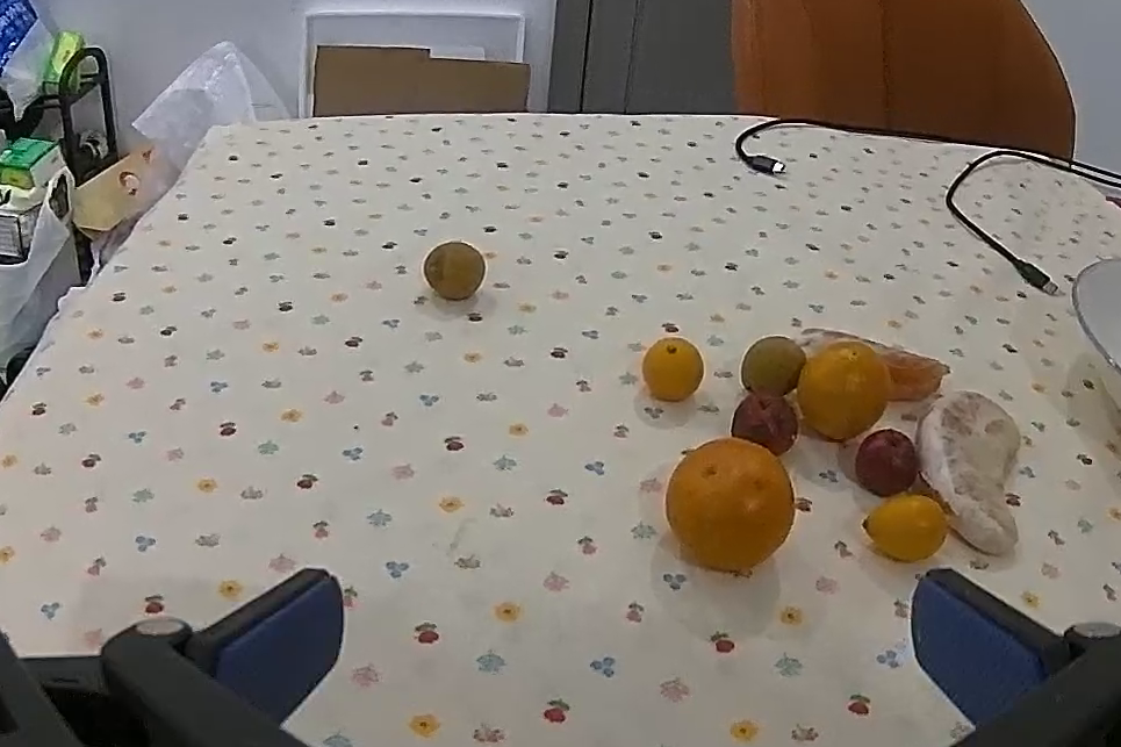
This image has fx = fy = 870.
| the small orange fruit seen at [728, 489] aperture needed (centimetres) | 4.0 |
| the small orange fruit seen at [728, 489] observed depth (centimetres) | 26.4 |
